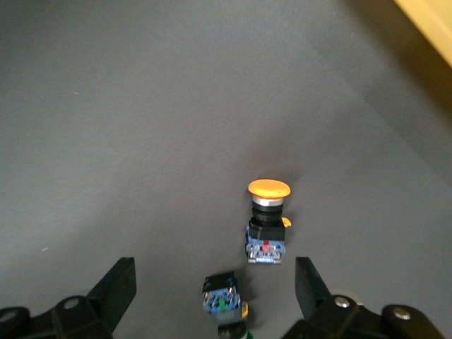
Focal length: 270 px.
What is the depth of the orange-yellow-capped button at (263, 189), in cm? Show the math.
True size: about 3.8 cm
Edge pixels: (248, 189), (289, 189)
Apparent size = 289 - 248 = 41 px
Distance from the camera = focal length * true size / apparent size = 270 * 3.8 / 41 = 25.0 cm
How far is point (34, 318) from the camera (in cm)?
10.4
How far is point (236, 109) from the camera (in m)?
0.258
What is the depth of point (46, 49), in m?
0.248
